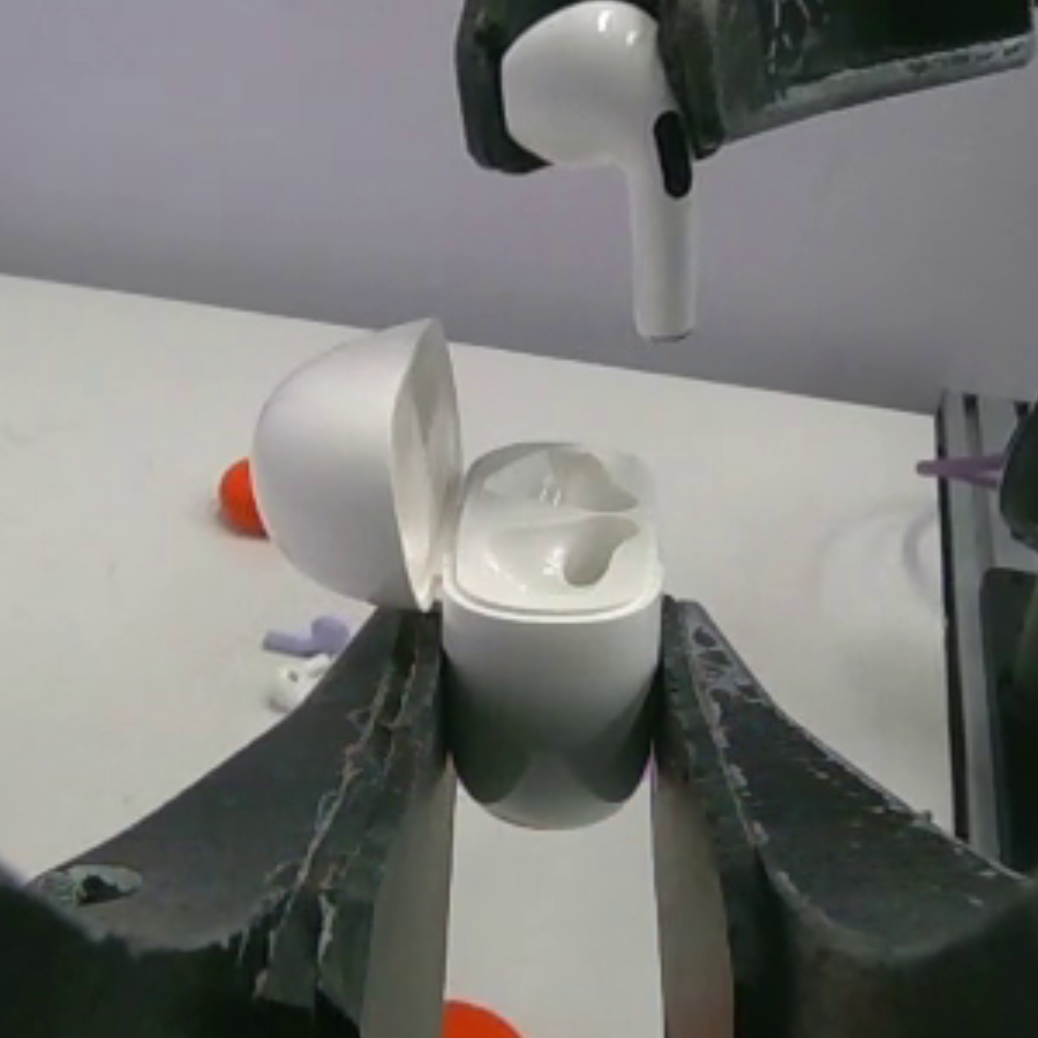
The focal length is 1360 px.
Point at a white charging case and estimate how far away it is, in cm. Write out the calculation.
Position in the image: (534, 544)
Opposite edges: (336, 348), (646, 743)
Size in the image = √((646 - 336)² + (743 - 348)²) = 502 px
Physical size ≈ 4.7 cm
Depth = focal length · physical size / size in the image = 1360 · 4.7 / 502 = 12.7 cm
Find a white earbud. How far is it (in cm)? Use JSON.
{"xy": [589, 102], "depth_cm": 12.3}
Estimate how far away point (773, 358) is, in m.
0.814
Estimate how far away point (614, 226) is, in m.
0.795
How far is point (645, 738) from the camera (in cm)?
13.0
